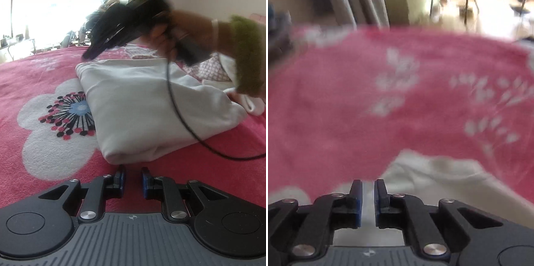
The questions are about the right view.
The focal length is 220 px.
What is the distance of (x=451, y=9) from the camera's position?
1.872m

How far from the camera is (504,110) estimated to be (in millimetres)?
236

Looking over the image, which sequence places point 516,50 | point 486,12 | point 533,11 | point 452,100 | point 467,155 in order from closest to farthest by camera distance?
point 467,155 < point 452,100 < point 516,50 < point 533,11 < point 486,12

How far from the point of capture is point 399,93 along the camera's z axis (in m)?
0.284

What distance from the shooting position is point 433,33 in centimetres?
38.6

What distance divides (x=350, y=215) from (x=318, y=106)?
247 millimetres

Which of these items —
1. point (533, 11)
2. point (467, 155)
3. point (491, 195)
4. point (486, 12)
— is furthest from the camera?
point (486, 12)

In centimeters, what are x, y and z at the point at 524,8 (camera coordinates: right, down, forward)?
(108.7, -103.2, 150.7)

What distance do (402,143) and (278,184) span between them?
0.143m

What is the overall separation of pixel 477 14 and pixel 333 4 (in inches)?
49.96

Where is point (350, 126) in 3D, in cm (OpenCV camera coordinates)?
(-5.9, -0.7, 26.0)

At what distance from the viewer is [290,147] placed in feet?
0.835

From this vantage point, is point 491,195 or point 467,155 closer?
point 491,195

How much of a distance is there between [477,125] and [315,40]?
437mm

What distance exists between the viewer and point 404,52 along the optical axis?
13.95 inches

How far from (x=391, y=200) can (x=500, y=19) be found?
6.687 feet

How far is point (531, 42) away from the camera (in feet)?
1.056

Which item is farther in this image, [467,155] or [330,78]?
[330,78]

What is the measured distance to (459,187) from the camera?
0.497 ft

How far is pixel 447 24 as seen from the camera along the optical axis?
66.89 inches

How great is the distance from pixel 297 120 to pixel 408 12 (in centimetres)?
177.5

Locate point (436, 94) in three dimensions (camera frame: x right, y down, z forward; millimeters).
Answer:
(43, -46, 271)

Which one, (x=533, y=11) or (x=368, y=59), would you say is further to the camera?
(x=533, y=11)
